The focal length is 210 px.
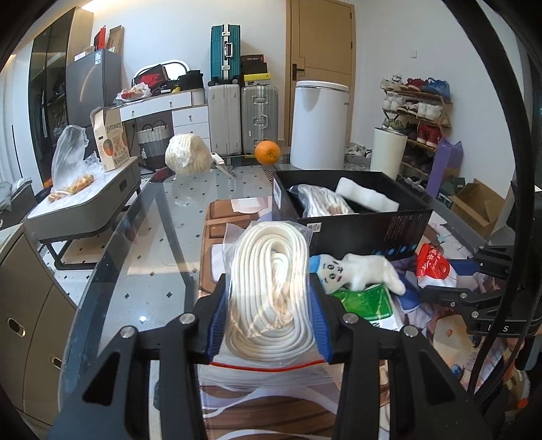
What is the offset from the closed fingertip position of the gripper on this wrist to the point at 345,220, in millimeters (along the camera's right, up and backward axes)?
(67, 39, -46)

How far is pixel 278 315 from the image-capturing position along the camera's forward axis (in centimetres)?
9.7

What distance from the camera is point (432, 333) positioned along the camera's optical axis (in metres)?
0.14

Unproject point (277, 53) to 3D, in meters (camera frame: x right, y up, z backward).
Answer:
(0.083, 1.933, -1.760)

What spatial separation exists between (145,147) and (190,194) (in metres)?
1.91

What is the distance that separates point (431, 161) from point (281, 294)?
1823 millimetres

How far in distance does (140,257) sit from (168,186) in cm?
23.1

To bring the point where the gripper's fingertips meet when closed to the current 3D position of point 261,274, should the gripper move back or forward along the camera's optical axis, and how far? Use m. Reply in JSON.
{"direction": "back", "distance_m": 0.019}

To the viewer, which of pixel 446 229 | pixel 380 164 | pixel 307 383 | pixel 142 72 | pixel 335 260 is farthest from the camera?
pixel 142 72

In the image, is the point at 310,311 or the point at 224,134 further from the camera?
the point at 224,134

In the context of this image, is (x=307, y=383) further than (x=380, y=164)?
No

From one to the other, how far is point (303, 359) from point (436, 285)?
15.4 centimetres

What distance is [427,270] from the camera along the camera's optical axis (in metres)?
0.16

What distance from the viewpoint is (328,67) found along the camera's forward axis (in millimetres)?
1948

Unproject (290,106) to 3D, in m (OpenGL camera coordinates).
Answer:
(0.250, 1.409, -2.191)

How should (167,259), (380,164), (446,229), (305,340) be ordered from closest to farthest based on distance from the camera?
1. (305,340)
2. (167,259)
3. (446,229)
4. (380,164)

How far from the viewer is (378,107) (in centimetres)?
185.9

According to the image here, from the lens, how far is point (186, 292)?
0.20 metres

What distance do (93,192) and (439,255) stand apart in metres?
1.05

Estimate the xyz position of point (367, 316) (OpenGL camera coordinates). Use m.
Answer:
(0.088, -0.083, -0.160)

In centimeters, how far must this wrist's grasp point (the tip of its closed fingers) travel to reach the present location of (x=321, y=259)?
6.7

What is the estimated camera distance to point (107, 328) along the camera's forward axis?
0.15 metres

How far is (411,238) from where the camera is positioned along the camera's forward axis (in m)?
0.21

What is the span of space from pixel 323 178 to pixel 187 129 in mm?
1850

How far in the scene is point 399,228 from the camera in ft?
0.65

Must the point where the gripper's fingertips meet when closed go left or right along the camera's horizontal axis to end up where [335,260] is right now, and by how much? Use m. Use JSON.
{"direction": "right", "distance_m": 0.061}

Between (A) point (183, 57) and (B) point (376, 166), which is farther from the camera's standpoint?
(A) point (183, 57)
